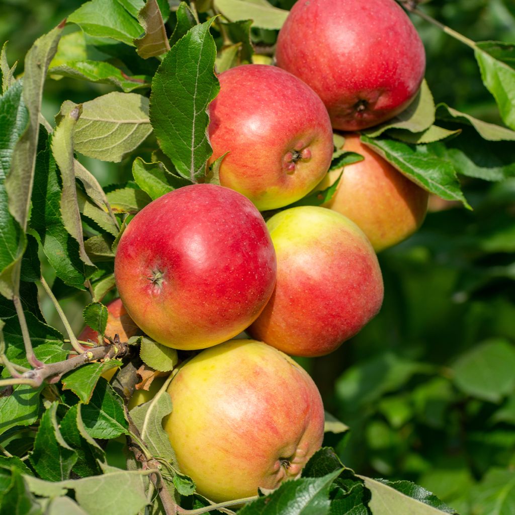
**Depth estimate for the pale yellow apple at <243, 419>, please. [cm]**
41.2 cm.

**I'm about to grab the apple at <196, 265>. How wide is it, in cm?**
7.5 cm.

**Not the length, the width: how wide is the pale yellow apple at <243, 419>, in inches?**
2.9 in.

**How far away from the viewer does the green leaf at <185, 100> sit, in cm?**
42.5 cm.

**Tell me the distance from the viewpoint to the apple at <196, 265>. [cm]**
40.0 cm.

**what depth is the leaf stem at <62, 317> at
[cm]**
41.3 cm.

